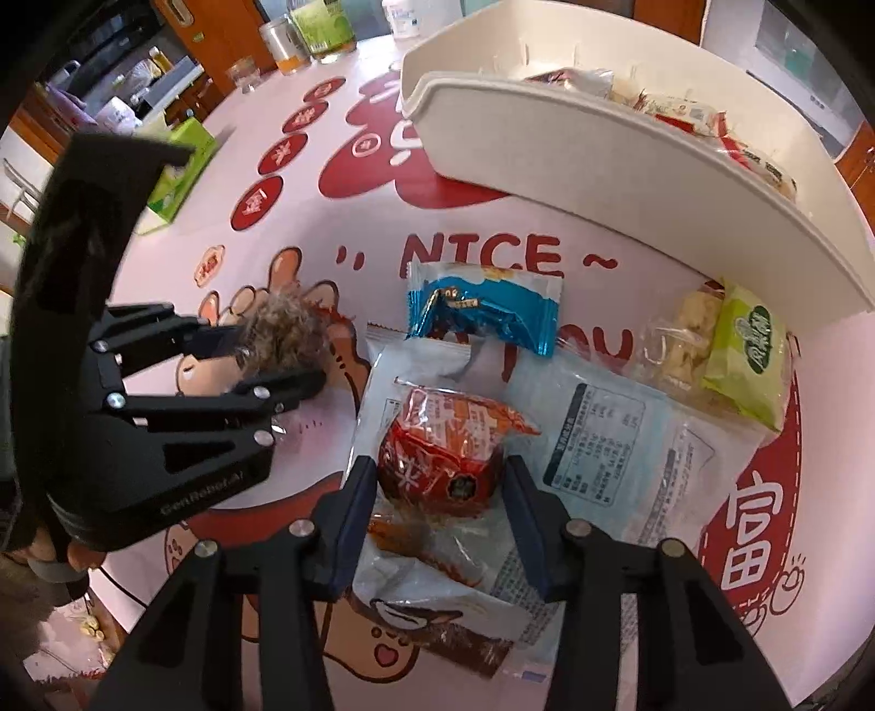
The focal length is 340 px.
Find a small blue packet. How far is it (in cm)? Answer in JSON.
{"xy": [512, 304], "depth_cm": 14.1}
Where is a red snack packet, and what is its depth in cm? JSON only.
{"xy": [438, 460], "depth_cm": 10.4}
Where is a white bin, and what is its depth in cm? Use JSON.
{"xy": [602, 161], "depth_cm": 12.0}
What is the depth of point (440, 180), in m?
0.197
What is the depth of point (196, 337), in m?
0.134
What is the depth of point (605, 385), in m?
0.124
